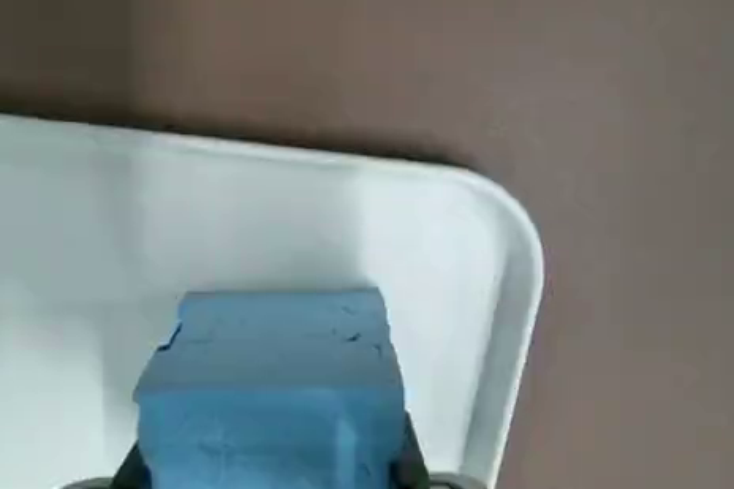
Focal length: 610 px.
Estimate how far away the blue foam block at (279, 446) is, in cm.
12.8
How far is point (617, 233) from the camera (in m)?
0.178
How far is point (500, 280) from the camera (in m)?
0.177
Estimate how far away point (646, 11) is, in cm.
16.2
